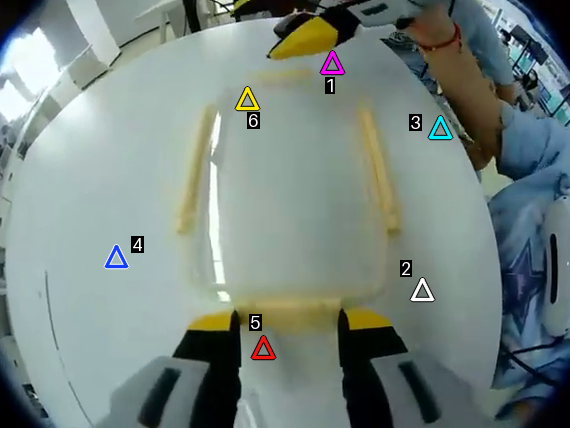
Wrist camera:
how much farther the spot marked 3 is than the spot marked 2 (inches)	2
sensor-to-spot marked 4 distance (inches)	5
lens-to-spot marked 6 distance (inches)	7
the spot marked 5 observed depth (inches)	4
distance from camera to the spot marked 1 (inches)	8
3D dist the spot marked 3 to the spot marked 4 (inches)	14
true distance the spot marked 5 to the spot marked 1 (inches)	12
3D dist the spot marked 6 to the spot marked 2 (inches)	9
